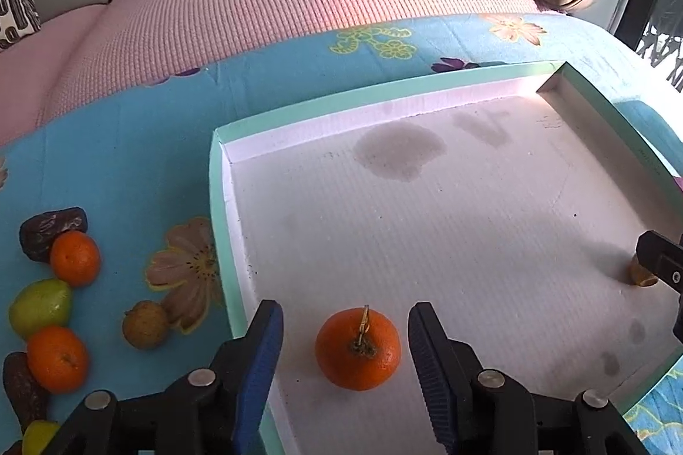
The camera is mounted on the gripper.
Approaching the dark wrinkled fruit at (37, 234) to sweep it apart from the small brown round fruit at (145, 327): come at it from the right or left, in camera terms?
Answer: Right.
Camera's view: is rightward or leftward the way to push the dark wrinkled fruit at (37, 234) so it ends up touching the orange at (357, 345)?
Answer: Rightward.
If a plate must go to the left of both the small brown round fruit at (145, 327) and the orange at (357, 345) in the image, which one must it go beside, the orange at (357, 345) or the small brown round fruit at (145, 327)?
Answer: The small brown round fruit.
